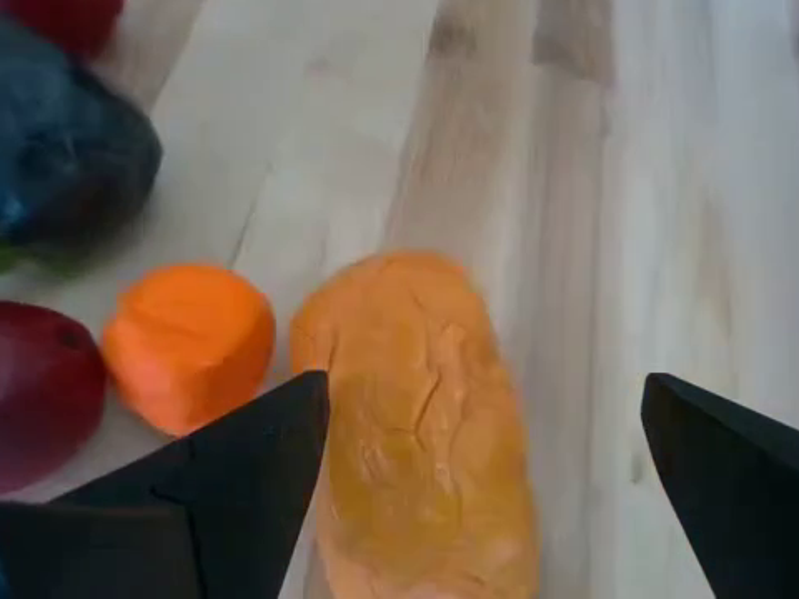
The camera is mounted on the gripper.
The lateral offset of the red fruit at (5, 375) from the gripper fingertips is 10 cm to the left.
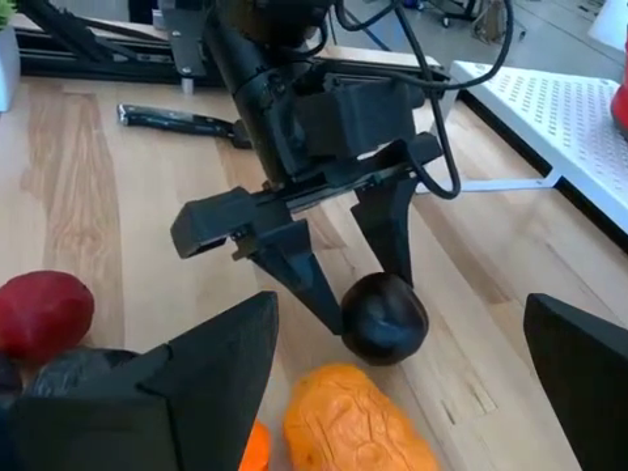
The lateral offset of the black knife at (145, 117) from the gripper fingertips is 22 cm to the left.
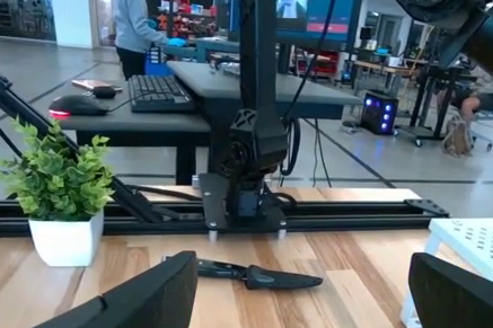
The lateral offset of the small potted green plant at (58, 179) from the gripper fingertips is 24 cm to the left.
